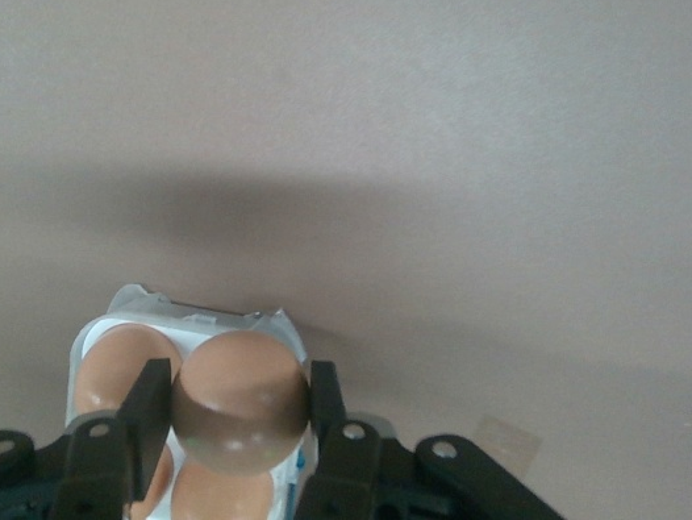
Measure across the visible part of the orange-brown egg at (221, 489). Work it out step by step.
Actual size ≈ 4.0 cm
Opposite edges: (174, 489), (271, 489)
Size in the image = 271 - 174 = 97 px
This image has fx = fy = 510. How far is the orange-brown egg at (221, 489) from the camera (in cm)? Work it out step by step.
Depth = focal length × actual size / size in the image = 510 × 4.0 / 97 = 21.0 cm
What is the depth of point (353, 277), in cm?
23.8
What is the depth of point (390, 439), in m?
0.121
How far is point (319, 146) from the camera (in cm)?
23.3
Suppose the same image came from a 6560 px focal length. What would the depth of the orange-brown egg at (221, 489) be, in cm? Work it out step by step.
Depth = focal length × actual size / size in the image = 6560 × 4.0 / 97 = 270.5 cm
